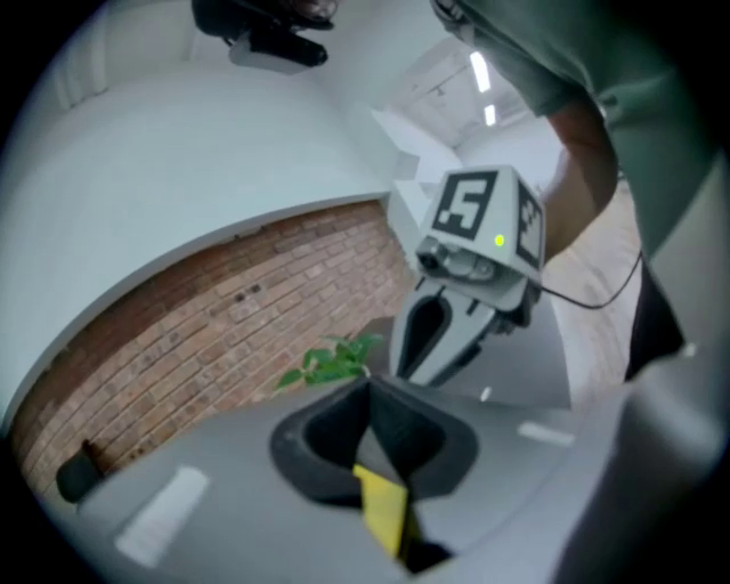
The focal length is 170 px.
Query: For my depth test, please say which of the spot at (388, 235) and the spot at (221, 240) is the farther object.
Result: The spot at (388, 235).
Query: Compute the depth of the spot at (438, 272) in camera coordinates. Answer in m.
Result: 0.140 m.
Query: What's the as-the-crow-flies distance from the spot at (252, 292) to the spot at (500, 298)? Answer in m.
Result: 0.690 m.
Query: I want the one farther from the camera, the spot at (387, 135) or the spot at (252, 292).
Result: The spot at (387, 135).
Query: Depth-wise, the spot at (235, 345) or the spot at (500, 298): which comes first?
Result: The spot at (500, 298).
Query: Distance from the spot at (438, 272) to the spot at (221, 240)? Answer in m.
Result: 0.683 m.
Query: If I drew a straight line from the spot at (387, 135) to the spot at (235, 345), how long would it be? Answer in m.
Result: 1.346 m.
